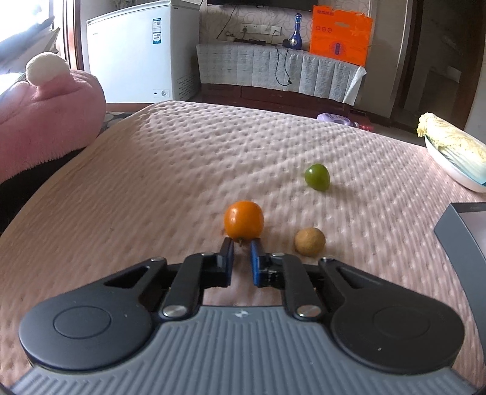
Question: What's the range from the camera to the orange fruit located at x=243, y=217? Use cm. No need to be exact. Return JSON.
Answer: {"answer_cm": 17}

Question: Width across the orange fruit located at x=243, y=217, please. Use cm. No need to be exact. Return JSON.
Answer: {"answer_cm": 3}

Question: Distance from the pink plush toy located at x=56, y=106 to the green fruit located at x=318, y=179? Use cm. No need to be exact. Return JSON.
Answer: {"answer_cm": 31}

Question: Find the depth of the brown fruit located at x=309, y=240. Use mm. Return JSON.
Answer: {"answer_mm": 162}

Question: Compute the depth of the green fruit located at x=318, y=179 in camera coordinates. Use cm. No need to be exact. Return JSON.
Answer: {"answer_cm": 23}

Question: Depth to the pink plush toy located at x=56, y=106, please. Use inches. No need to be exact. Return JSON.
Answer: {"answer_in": 7}

